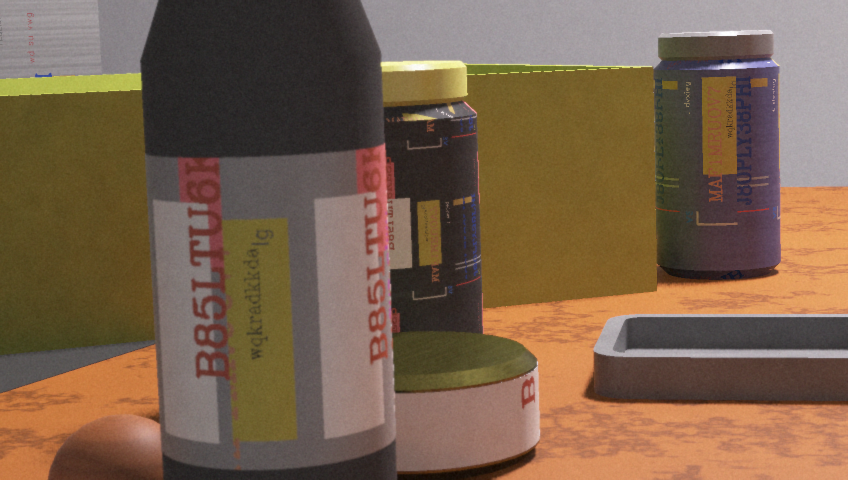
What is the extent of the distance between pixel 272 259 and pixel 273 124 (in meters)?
0.032

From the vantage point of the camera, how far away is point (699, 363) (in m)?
0.632

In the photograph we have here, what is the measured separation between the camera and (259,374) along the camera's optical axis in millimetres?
396

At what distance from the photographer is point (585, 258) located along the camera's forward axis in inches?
34.49

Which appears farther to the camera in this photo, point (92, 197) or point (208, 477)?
point (92, 197)

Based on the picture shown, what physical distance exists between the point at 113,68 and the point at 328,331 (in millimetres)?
3646

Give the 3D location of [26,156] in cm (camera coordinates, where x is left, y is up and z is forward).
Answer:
(18.3, 3.8, 76.7)

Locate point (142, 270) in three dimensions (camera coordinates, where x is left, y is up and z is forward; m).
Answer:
(0.134, -0.015, 0.792)

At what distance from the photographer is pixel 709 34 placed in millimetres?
907

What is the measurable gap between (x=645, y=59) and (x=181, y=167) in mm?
2811

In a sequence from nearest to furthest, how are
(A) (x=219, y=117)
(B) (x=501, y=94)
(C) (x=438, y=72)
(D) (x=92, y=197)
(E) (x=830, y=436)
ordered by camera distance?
(A) (x=219, y=117) < (E) (x=830, y=436) < (C) (x=438, y=72) < (D) (x=92, y=197) < (B) (x=501, y=94)

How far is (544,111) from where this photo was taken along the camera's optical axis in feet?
2.817

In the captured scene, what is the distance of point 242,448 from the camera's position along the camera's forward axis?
15.69 inches

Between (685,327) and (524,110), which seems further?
(524,110)

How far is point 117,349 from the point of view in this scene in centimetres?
77.7

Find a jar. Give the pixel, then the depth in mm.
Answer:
(717, 155), 911 mm

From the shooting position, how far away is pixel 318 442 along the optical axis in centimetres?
40.0

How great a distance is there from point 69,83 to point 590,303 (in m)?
0.468
